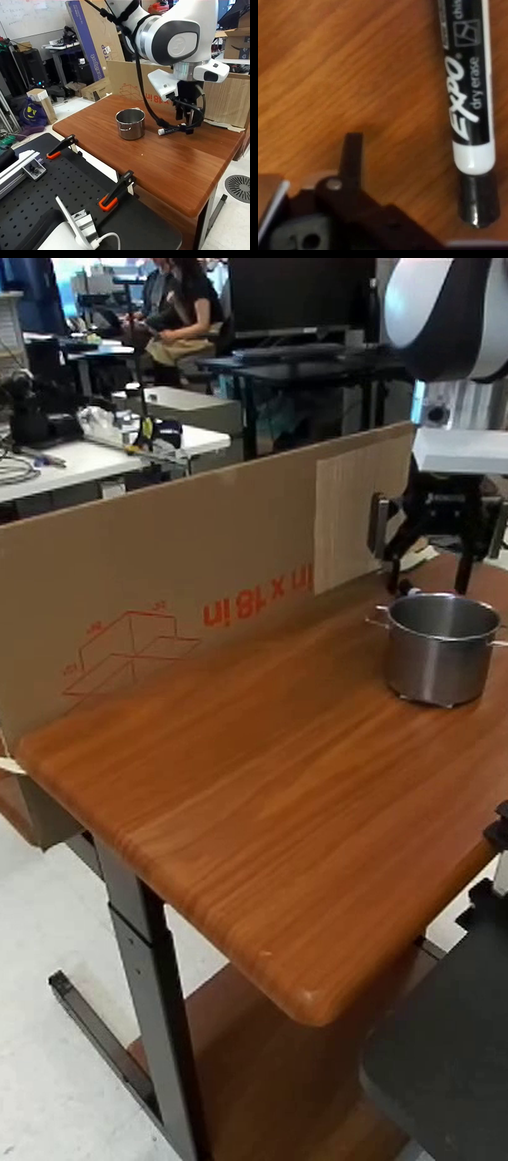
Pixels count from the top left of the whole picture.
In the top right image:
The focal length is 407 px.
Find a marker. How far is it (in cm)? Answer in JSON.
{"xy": [468, 71], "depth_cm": 14.1}
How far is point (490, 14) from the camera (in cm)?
15.3
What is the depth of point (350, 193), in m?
0.116
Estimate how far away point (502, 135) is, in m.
0.171
